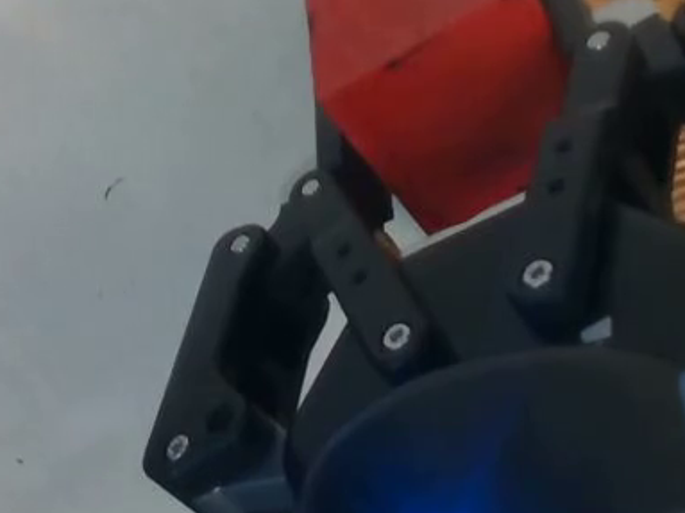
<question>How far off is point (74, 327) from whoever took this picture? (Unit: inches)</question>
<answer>21.4 inches</answer>
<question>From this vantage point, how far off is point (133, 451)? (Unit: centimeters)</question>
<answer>61.1 centimeters</answer>
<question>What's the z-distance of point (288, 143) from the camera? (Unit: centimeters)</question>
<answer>46.2 centimeters</answer>
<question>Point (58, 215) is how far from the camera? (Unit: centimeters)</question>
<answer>49.2 centimeters</answer>
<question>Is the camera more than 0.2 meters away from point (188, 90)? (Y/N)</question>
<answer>Y</answer>
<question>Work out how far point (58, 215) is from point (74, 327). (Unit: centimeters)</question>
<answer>7.4 centimeters</answer>
